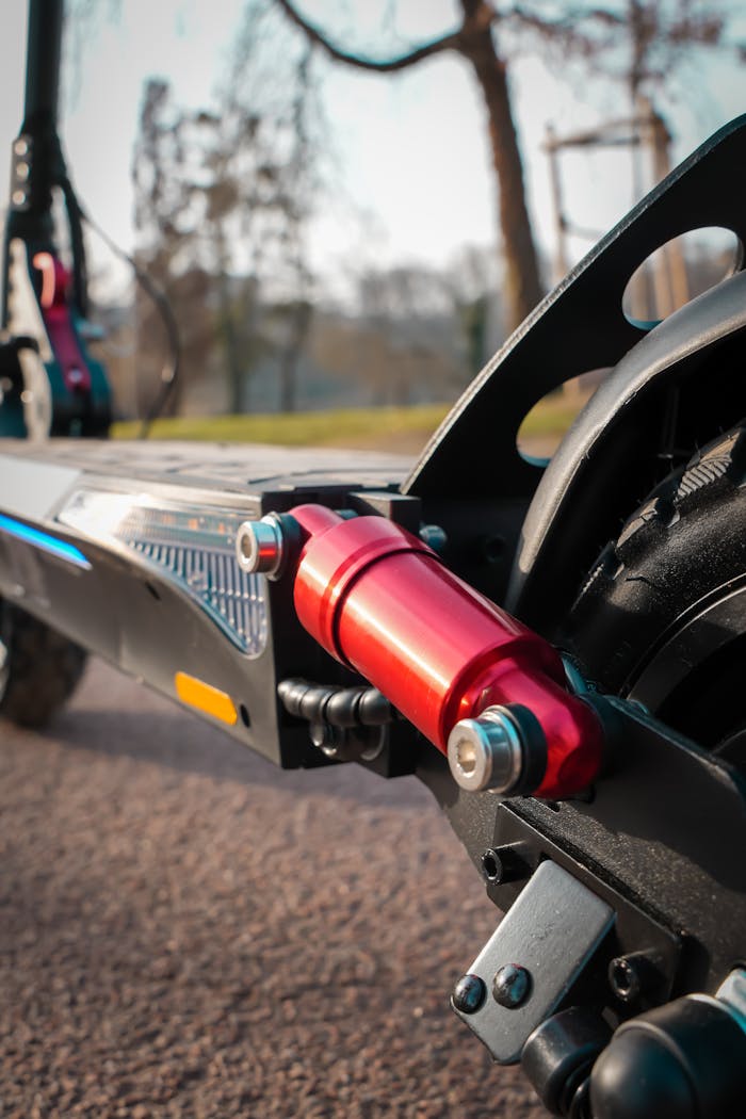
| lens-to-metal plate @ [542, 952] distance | 44 cm. |
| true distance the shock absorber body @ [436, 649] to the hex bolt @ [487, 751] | 4 cm. |
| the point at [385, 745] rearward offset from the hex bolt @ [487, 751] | 13 cm. |
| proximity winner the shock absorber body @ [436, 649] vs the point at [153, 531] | The shock absorber body @ [436, 649]. |
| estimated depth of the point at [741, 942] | 40 cm. |
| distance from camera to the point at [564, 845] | 46 cm. |
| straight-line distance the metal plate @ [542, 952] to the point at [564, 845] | 3 cm. |
